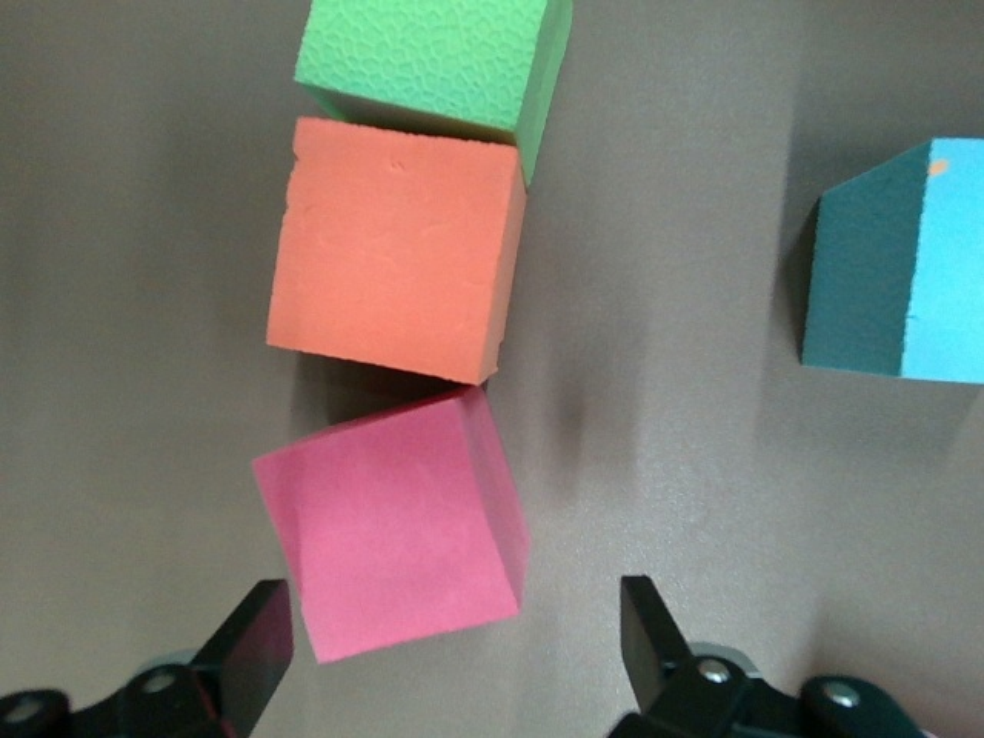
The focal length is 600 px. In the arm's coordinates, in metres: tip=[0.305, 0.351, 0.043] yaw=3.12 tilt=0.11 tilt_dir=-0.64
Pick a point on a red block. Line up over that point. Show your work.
Red block: pixel (394, 523)
Where the gripper would land: (456, 588)
Gap right in the image ≈ -0.013 m
Gap up in the image ≈ 0.022 m
Image right, in the arm's axes = (cos(yaw), sin(yaw)) = (cos(3.12), sin(3.12)) = (-1.000, 0.022)
Image up, in the arm's axes = (-sin(yaw), cos(yaw)) = (-0.022, -1.000)
Move = gap right * image right + gap up * image up = -0.013 * (-1.000, 0.022) + 0.022 * (-0.022, -1.000) = (0.013, -0.022) m
Goal = tip + move = (0.305, 0.351) + (0.013, -0.022) = (0.318, 0.329) m
Distance to move = sqrt(0.013^2 + (-0.022)^2) = 0.026 m
Lined up to begin with (within 0.02 m)? 0.026 >= 0.02, so no
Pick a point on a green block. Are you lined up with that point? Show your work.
Green block: pixel (431, 62)
Where the gripper would land: (456, 588)
Gap right in the image ≈ -0.003 m
Gap up in the image ≈ 0.139 m
Image right, in the arm's axes = (cos(yaw), sin(yaw)) = (cos(3.12), sin(3.12)) = (-1.000, 0.022)
Image up, in the arm's axes = (-sin(yaw), cos(yaw)) = (-0.022, -1.000)
Move = gap right * image right + gap up * image up = -0.003 * (-1.000, 0.022) + 0.139 * (-0.022, -1.000) = (0.000, -0.139) m
Goal = tip + move = (0.305, 0.351) + (0.000, -0.139) = (0.305, 0.212) m
Distance to move = sqrt(0.000^2 + (-0.139)^2) = 0.139 m
Lined up (within 0.02 m)? 0.139 >= 0.02, so no
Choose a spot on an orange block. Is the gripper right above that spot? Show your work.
Orange block: pixel (394, 271)
Where the gripper would land: (456, 588)
Gap right in the image ≈ -0.014 m
Gap up in the image ≈ 0.086 m
Image right, in the arm's axes = (cos(yaw), sin(yaw)) = (cos(3.12), sin(3.12)) = (-1.000, 0.022)
Image up, in the arm's axes = (-sin(yaw), cos(yaw)) = (-0.022, -1.000)
Move = gap right * image right + gap up * image up = -0.014 * (-1.000, 0.022) + 0.086 * (-0.022, -1.000) = (0.012, -0.086) m
Goal = tip + move = (0.305, 0.351) + (0.012, -0.086) = (0.317, 0.265) m
Distance to move = sqrt(0.012^2 + (-0.086)^2) = 0.087 m
Lined up (within 0.02 m)? 0.087 >= 0.02, so no
